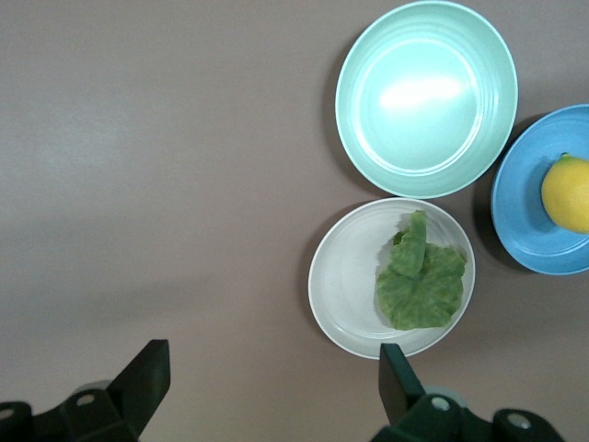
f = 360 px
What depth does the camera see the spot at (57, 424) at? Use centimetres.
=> Approximately 10.2 cm.
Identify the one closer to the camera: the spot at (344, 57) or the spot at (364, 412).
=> The spot at (344, 57).
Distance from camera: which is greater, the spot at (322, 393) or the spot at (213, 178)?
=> The spot at (322, 393).
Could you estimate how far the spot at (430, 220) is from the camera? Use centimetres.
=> Approximately 41.4 cm.
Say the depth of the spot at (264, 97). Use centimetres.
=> Approximately 38.1 cm.
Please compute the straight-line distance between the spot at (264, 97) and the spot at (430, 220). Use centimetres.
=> Approximately 23.3 cm.
